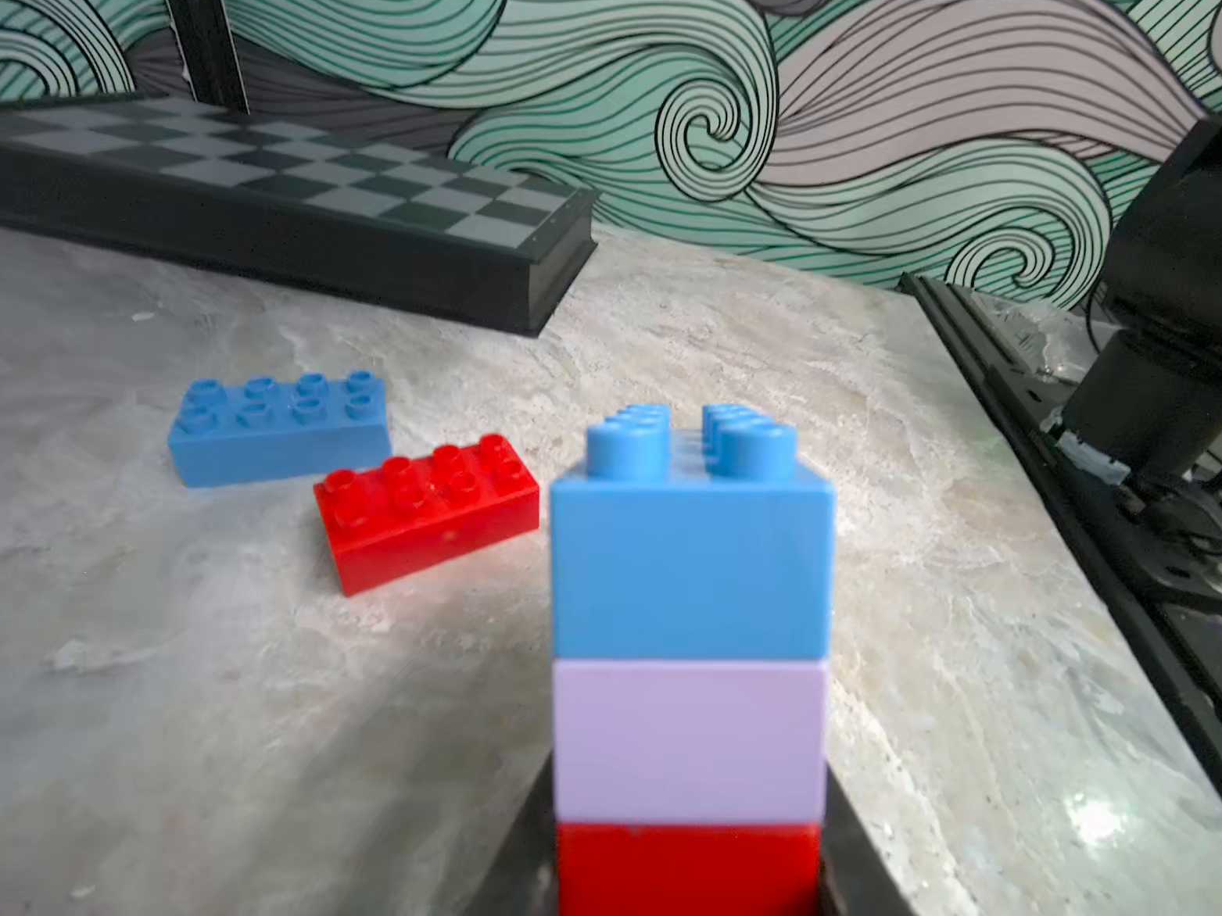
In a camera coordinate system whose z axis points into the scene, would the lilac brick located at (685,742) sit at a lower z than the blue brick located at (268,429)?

yes

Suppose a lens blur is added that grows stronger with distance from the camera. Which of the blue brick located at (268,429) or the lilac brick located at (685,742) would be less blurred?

the lilac brick

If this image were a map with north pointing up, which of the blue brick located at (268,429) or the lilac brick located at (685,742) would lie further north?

the blue brick

